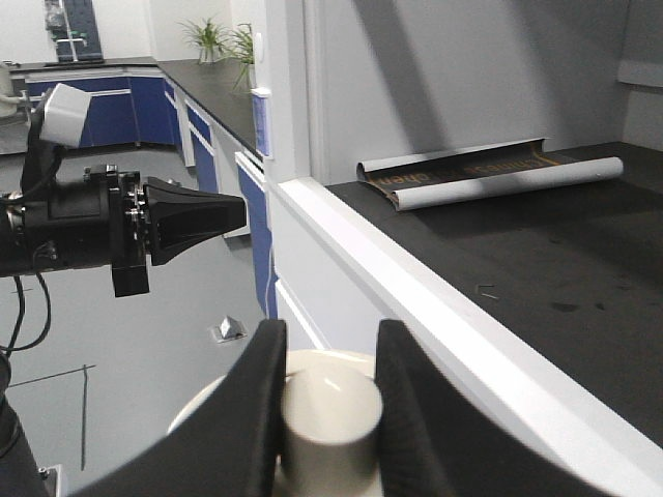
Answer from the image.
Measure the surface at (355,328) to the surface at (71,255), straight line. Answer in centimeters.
My estimate is 40.0 cm.
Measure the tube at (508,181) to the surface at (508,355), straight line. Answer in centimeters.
My estimate is 45.1 cm.
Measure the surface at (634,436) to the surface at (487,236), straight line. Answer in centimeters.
My estimate is 37.6 cm.
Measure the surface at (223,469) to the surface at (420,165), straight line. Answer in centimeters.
My estimate is 88.7 cm.
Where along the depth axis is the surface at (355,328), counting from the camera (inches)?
Close to 26.3 in.
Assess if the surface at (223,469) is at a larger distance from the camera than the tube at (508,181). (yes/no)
no
